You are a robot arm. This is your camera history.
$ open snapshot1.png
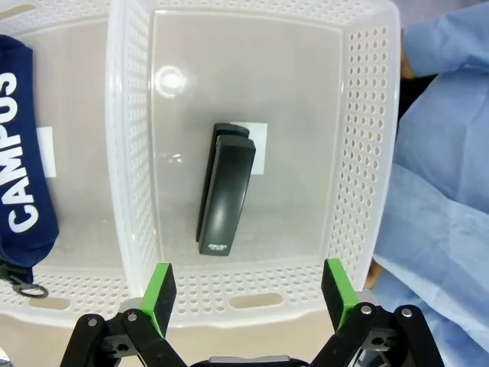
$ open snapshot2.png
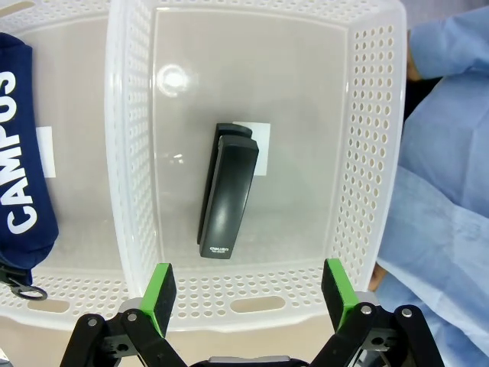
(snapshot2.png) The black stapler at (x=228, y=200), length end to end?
12.0 cm
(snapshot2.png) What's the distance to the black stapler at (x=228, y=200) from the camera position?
21.6 cm
